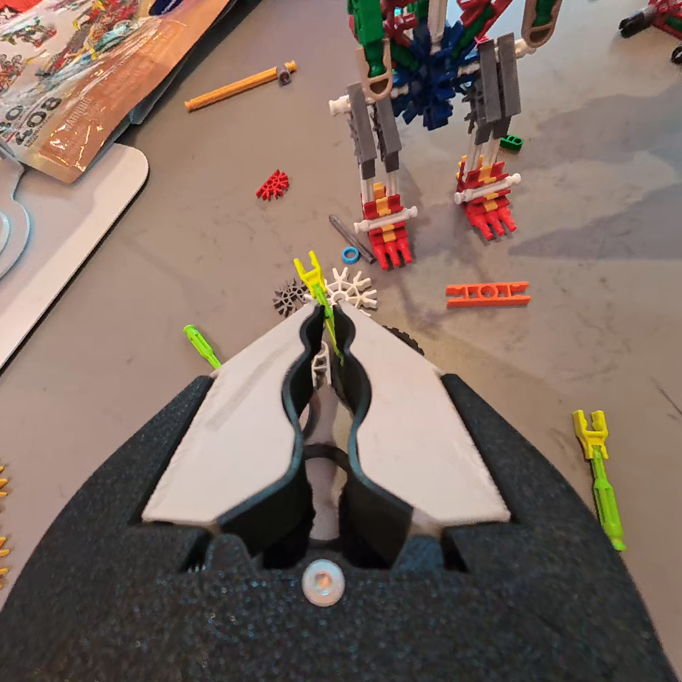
[request] How distant is the spot at pixel (x=4, y=473) from the spot at pixel (x=233, y=532)?
(A) 19.8 centimeters
(B) 10.7 centimeters
[reply] A
[request] How distant is the spot at pixel (x=352, y=349) from the spot at pixel (x=675, y=400)?
(A) 14.8 centimeters
(B) 57.1 centimeters
(C) 29.1 centimeters
(D) 112.2 centimeters
[reply] A
[request] How distant is the spot at pixel (x=475, y=396) from the spot at pixel (x=126, y=180)?
(A) 128.1 centimeters
(B) 27.3 centimeters
(C) 76.5 centimeters
(D) 45.7 centimeters
[reply] B
[request] Out of the spot at pixel (x=675, y=400) and the spot at pixel (x=4, y=473), which one is the farther away?
(A) the spot at pixel (x=675, y=400)
(B) the spot at pixel (x=4, y=473)
[reply] B
[request] Which one is farther, camera-wise: the spot at pixel (x=233, y=532) or the spot at pixel (x=50, y=421)?
(A) the spot at pixel (x=50, y=421)
(B) the spot at pixel (x=233, y=532)
[reply] A
[request] what is distance of the spot at pixel (x=126, y=180) to the camera
(A) 25.3 centimeters
(B) 12.8 centimeters
(C) 18.0 centimeters
(D) 35.6 centimeters
[reply] A
[request] What's the depth of the spot at pixel (x=475, y=396) in this frame?
(A) 4.8 centimeters
(B) 31.2 centimeters
(C) 9.0 centimeters
(D) 16.7 centimeters
[reply] C
[request] What's the distance to the spot at pixel (x=352, y=349) from the camera position?
(A) 10.5 centimeters
(B) 5.2 centimeters
[reply] A
